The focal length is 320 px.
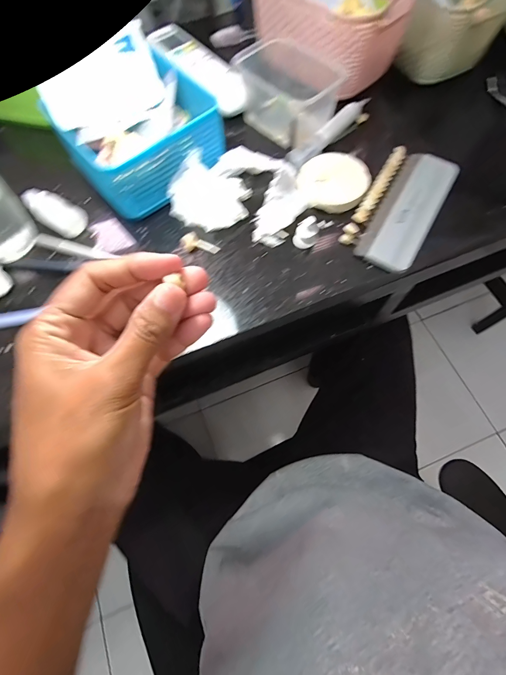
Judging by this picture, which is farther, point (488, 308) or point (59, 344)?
point (488, 308)

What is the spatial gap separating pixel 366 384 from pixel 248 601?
349mm

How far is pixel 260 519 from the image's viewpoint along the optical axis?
1.291 feet

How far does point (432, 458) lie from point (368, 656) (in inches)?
39.41

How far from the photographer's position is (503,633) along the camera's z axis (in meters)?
0.157

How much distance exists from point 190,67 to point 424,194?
12.42 inches

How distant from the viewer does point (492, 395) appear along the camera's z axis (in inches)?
49.92

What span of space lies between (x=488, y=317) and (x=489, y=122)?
73.0cm

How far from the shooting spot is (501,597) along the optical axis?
178 mm

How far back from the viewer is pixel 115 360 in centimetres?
14.8

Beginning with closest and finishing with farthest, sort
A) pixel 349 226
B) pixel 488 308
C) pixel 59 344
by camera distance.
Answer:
pixel 59 344, pixel 349 226, pixel 488 308

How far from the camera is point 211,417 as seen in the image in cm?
96.2

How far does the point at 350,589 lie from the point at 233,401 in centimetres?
76.7

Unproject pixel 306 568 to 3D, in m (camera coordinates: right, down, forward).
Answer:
(0.045, 0.193, 0.268)

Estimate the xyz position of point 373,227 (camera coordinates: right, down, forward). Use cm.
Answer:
(11.6, -10.6, 31.0)

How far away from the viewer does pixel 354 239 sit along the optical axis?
12.04 inches

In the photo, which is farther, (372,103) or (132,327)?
(372,103)

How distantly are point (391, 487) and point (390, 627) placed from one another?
257 mm

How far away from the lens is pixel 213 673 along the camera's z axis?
0.231m

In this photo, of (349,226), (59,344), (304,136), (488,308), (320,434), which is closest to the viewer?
(59,344)

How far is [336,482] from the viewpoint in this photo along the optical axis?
448mm

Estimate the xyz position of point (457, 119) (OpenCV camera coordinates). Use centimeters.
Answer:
(30.1, -32.0, 47.2)

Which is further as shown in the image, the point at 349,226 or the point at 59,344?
the point at 349,226
